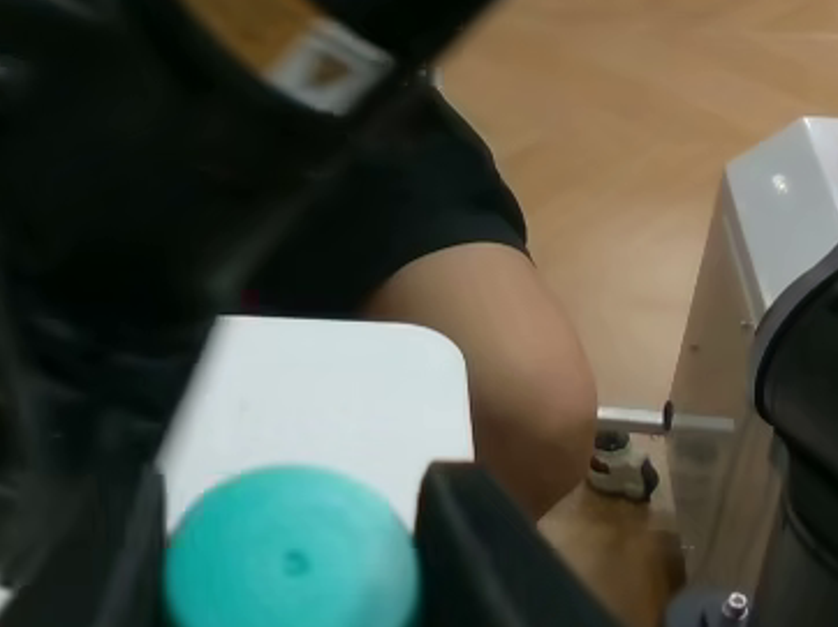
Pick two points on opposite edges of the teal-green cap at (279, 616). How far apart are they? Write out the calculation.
Physical size ≈ 1.9 cm
Edge pixels: (167, 616), (415, 616)
Size in the image = 415 - 167 = 248 px
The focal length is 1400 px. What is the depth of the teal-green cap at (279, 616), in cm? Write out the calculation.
Depth = focal length · physical size / size in the image = 1400 · 1.9 / 248 = 10.7 cm
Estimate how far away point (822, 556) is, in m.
0.400
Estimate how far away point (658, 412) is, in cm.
167.4
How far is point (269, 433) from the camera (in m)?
0.631
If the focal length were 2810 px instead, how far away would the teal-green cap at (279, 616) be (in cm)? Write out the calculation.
Depth = focal length · physical size / size in the image = 2810 · 1.9 / 248 = 21.5 cm
